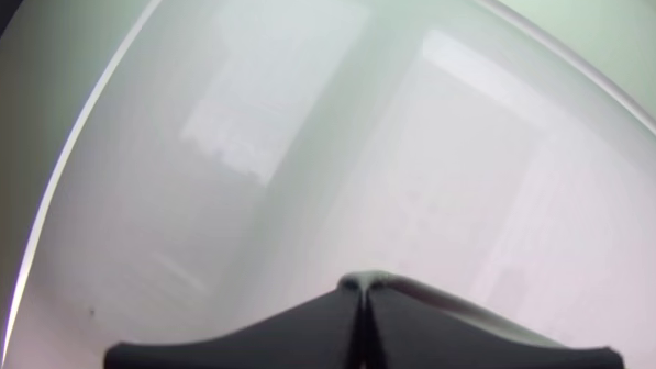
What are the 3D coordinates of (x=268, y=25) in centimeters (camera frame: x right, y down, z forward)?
(-13.8, -35.5, 79.2)

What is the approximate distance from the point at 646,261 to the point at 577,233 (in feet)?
0.879

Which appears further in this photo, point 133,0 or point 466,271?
point 133,0

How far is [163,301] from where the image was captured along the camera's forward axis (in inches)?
27.66

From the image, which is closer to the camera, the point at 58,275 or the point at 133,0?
the point at 58,275

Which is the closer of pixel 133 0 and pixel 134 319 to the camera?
pixel 134 319

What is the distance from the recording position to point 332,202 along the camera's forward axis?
73.3cm

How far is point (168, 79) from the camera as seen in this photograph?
0.776m

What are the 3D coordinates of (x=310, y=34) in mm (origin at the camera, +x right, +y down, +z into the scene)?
(-43, -329, 788)

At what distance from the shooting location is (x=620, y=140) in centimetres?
75.4

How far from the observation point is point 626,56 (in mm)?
760

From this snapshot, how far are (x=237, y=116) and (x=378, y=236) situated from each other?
14.70 inches

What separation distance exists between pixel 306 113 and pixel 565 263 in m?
0.655

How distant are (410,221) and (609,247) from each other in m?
0.513

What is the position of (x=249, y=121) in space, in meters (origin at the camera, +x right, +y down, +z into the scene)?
(-0.160, -0.129, 0.758)

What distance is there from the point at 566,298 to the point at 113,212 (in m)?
1.018

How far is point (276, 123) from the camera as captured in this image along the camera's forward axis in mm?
757

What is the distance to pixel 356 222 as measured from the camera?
2.387ft

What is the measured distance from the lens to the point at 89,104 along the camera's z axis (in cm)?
76.8

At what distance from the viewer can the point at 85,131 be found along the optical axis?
0.762 m

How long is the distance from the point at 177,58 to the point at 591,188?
3.306 feet
